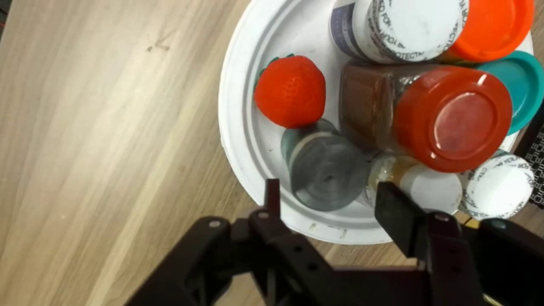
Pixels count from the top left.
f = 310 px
The estimated depth of the round white plate from the camera is eight inches.
The span of the red lid located at (452, 119) from edge to edge is two inches.
